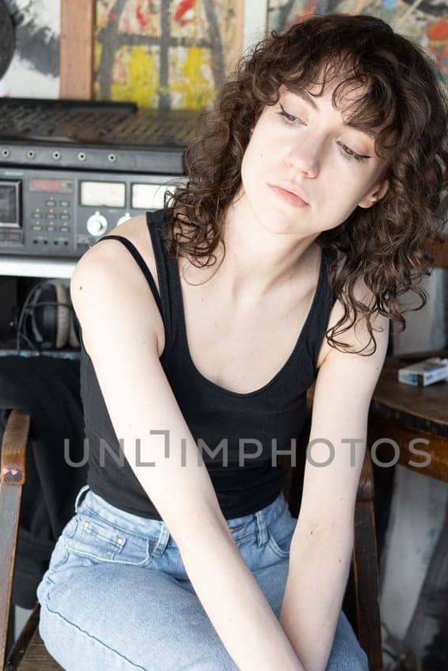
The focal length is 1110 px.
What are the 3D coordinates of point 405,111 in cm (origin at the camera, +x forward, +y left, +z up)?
(140, -23, 28)

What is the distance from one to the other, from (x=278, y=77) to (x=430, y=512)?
4.39 ft

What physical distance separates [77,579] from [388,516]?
1198 mm

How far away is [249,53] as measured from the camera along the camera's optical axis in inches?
62.9

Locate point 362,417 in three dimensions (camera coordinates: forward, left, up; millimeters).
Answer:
(1534, -193, -115)

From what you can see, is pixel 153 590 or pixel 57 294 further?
pixel 57 294

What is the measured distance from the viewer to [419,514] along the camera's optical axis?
8.13 feet

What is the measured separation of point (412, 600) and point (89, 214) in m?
1.16

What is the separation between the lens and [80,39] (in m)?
2.39

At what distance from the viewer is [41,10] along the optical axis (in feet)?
7.88

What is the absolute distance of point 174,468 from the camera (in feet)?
4.32

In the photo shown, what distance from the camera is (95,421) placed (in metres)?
1.51

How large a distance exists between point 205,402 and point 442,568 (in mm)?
1213

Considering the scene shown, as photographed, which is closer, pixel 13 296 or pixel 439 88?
pixel 439 88

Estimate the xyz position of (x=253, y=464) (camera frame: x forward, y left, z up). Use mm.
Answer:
(1560, -42, -184)

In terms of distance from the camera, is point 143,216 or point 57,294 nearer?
point 143,216

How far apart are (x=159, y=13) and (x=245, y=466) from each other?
1.20 meters

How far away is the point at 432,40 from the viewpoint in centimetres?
234

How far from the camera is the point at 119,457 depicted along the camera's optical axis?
1489mm

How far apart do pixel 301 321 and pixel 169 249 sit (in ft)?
0.69

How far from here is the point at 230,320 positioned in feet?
4.92
